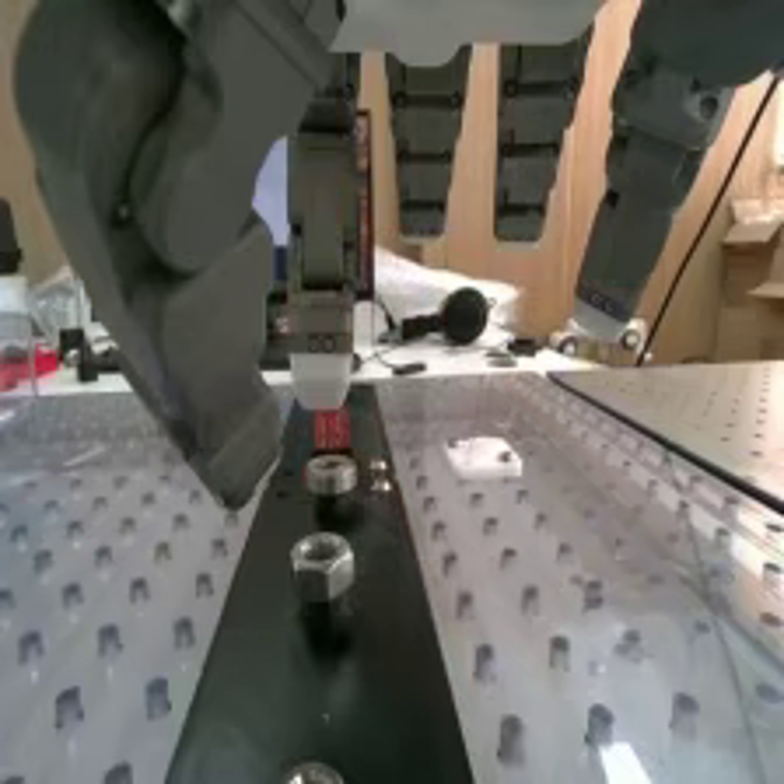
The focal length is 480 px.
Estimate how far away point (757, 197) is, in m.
2.940
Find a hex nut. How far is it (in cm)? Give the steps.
Position in the image: (323, 565)
Edges: (292, 567), (351, 567)
Apparent size = 351 - 292 = 59 px
Actual size ≈ 1.8 cm
Depth = focal length × actual size / apparent size = 480 × 1.8 / 59 = 14.6 cm
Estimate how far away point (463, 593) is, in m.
0.178
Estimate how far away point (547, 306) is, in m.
2.796
